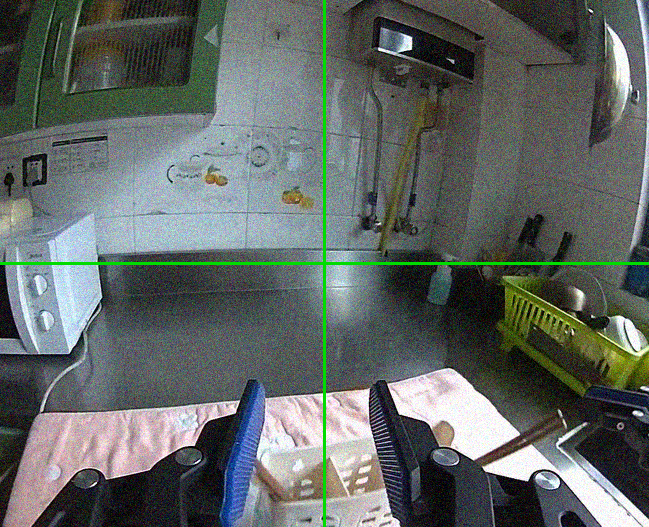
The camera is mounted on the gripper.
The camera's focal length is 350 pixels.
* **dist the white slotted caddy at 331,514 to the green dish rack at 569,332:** 66.8 centimeters
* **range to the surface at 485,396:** 61.7 centimeters
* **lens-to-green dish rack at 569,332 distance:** 62.4 centimeters
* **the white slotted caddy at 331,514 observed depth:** 23.1 centimeters
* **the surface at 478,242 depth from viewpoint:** 111.6 centimeters
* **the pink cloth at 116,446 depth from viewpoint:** 37.8 centimeters
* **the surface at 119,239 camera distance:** 87.0 centimeters
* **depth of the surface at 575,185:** 87.6 centimeters
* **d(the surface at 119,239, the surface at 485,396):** 100.0 centimeters
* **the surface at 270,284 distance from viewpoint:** 105.6 centimeters
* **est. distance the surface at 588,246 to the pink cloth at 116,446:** 123.0 centimeters
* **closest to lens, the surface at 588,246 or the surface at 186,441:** the surface at 186,441
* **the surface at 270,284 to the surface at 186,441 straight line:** 66.3 centimeters
